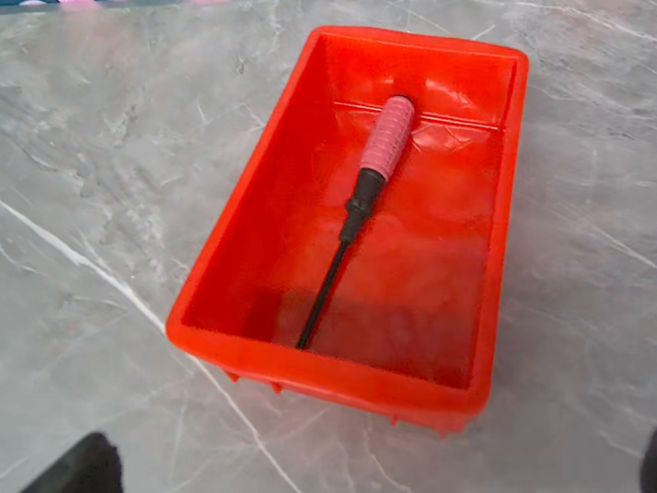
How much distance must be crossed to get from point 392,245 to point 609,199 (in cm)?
13.1

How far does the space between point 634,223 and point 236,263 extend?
220 mm

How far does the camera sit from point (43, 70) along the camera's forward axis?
1.374 feet

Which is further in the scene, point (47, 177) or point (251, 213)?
point (47, 177)

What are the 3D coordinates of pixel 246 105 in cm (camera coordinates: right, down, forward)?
(-5.7, -9.7, 37.2)

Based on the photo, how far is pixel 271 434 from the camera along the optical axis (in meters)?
0.263

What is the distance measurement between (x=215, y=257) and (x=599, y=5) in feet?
1.144

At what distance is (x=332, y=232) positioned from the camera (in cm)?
30.6

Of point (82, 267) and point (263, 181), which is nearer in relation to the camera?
point (263, 181)

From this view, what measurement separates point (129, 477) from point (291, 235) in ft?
0.429

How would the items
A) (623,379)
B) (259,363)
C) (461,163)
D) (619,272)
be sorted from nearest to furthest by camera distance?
(259,363), (623,379), (619,272), (461,163)

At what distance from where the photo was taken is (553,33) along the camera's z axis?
1.209 ft

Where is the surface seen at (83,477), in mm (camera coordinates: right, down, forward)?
(-39, 33, 94)

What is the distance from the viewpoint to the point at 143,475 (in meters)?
0.263

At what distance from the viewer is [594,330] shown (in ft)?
0.862

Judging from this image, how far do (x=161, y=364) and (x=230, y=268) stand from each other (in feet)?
0.224

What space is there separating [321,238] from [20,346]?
167 mm

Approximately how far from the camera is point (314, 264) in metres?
0.298

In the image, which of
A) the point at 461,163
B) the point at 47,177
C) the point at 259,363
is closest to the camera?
the point at 259,363

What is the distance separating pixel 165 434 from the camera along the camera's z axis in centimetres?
27.1

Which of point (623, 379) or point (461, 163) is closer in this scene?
point (623, 379)

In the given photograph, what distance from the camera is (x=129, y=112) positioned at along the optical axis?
383 mm

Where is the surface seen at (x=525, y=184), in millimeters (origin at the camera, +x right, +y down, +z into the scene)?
(121, -37, 309)
